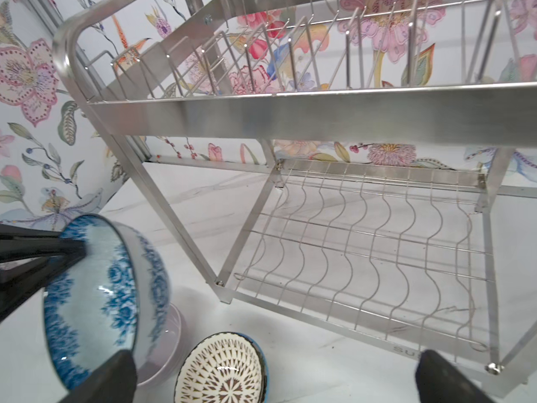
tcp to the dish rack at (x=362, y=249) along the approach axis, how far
Looking down the gripper's axis, the fingertips are behind the dish rack at (x=362, y=249) by 13.5 in.
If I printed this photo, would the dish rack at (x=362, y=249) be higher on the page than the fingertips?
Yep.
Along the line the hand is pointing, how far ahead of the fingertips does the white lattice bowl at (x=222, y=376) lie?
For the fingertips to be even with the white lattice bowl at (x=222, y=376), the arm must advance 7.6 in.
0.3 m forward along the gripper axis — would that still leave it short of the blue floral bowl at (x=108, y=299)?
nope
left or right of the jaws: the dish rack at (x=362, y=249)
To line up with the dish rack at (x=362, y=249), the gripper must shift right.
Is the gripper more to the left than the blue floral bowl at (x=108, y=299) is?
nope
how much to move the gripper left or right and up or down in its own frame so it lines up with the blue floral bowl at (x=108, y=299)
Aligning the claw with the blue floral bowl at (x=108, y=299) in the end effector's frame takes 5.4 in to the left and 3.6 in down.
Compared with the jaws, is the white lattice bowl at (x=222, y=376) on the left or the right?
To reach the white lattice bowl at (x=222, y=376), the hand has to go left.
